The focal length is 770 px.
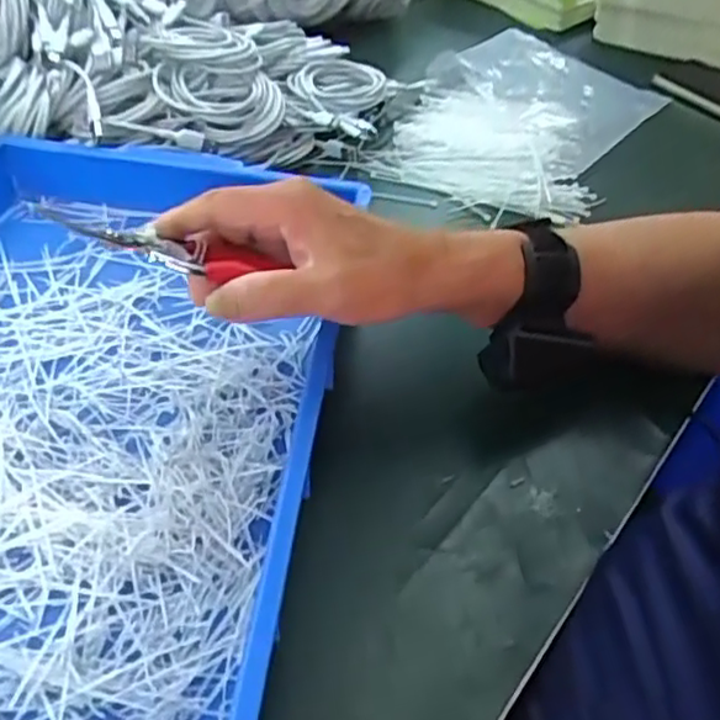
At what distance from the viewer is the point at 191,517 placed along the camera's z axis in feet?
1.27

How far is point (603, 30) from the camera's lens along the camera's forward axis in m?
0.76

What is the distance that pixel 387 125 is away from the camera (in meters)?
0.66

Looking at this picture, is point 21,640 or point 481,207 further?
point 481,207

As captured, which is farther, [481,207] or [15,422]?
[481,207]

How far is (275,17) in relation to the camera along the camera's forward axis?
0.67m

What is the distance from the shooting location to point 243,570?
374 millimetres

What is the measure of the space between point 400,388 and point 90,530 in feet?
0.78

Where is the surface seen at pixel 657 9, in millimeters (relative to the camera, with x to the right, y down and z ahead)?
(274, -322, 705)

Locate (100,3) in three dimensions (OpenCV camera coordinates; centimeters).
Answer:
(-20.7, -28.4, 61.1)

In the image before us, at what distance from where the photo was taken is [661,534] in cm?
35.3

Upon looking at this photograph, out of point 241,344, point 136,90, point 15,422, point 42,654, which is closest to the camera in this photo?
point 42,654

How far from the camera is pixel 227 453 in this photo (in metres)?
0.41

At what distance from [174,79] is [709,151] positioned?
1.512 feet

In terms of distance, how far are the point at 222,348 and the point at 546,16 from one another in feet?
1.69

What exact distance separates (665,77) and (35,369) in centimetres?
61.8

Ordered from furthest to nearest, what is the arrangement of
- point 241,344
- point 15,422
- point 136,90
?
point 136,90 → point 241,344 → point 15,422

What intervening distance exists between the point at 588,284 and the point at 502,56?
1.132 feet

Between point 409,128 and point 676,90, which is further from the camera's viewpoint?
point 676,90

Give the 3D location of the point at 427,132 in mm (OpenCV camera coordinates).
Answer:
(56, -190, 641)

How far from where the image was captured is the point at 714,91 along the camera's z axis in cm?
73.6

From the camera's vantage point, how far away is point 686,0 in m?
0.70

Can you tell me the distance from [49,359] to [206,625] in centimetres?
20.1
